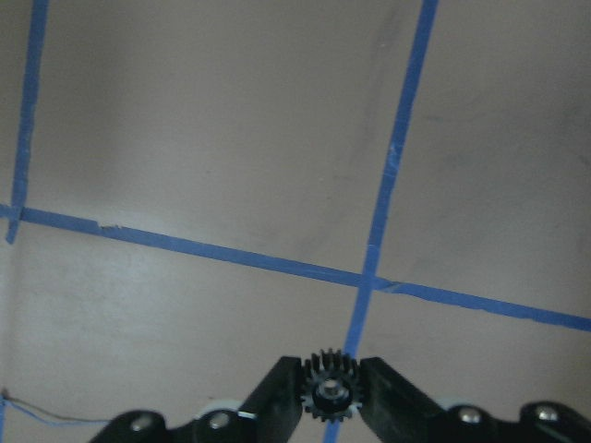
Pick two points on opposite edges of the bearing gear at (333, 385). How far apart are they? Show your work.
Real size: about 1.7 cm
Opposite edges: (303, 385), (359, 385)
Size in pixels = 359 - 303 = 56 px
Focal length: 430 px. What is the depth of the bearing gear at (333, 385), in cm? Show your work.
Depth = focal length * real size / size in pixels = 430 * 1.7 / 56 = 13.1 cm
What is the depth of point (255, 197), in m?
0.296
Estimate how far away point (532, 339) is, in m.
0.318
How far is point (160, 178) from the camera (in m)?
0.292
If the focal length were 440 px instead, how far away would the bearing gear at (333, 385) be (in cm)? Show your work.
Depth = focal length * real size / size in pixels = 440 * 1.7 / 56 = 13.4 cm
